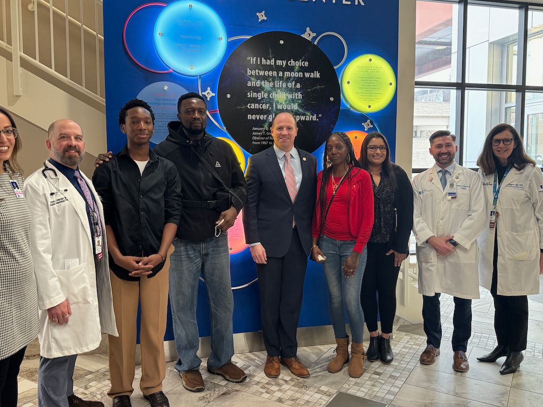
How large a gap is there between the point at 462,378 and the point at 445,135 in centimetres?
166

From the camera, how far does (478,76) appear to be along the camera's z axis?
6294 mm

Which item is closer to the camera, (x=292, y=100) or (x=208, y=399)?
(x=208, y=399)

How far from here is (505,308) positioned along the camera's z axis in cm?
308

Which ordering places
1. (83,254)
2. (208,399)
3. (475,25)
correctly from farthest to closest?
(475,25) → (208,399) → (83,254)

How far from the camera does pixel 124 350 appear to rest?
2441 millimetres

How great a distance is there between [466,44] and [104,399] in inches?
240

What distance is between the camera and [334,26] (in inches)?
133

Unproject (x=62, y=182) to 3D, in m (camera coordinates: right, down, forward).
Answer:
(-1.01, -0.10, 2.06)

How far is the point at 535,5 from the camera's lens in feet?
20.4

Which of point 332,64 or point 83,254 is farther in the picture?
point 332,64

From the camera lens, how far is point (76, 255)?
2062 mm

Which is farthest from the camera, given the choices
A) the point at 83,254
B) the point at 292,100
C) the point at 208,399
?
the point at 292,100

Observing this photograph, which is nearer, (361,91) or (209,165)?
(209,165)

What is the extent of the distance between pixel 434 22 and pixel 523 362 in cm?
465

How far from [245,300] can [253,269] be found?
25cm

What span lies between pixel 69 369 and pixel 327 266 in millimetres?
1675

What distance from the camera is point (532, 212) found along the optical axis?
2968 mm

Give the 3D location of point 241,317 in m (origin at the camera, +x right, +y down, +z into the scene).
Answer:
(-0.24, 0.89, 3.38)

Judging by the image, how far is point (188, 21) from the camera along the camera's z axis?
10.1ft

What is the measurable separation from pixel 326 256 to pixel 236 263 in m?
0.74

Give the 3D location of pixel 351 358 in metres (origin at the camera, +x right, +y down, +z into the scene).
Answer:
(0.56, 1.09, 3.07)

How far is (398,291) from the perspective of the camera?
3.97 metres
